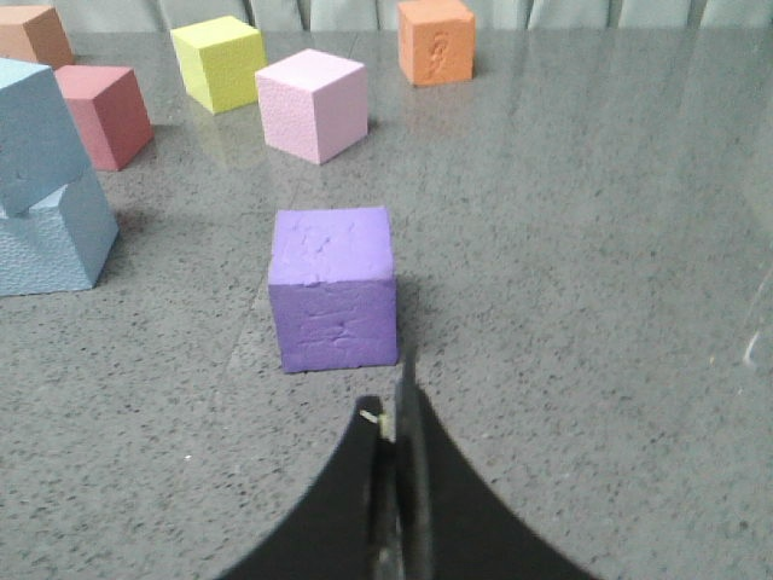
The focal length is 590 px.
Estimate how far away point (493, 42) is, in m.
0.657
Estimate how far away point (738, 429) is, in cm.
26.9
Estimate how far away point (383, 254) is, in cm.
28.2
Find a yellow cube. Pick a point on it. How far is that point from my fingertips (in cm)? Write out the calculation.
Where the fingertips would meet: at (397, 439), depth ≈ 11.7 cm
Yellow cube: at (218, 61), depth ≈ 52.0 cm
Ahead = object depth − fingertip depth = 52.0 − 11.7 = 40.3 cm
Right of the fingertips ≈ -14.6 cm
Down from the fingertips ≈ -21.8 cm
Straight-line distance = √(ahead² + right² + down²) = √(40.3² + (-14.6)² + (-21.8)²) = 48.1 cm
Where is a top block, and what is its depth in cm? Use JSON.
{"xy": [38, 133], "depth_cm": 31.9}
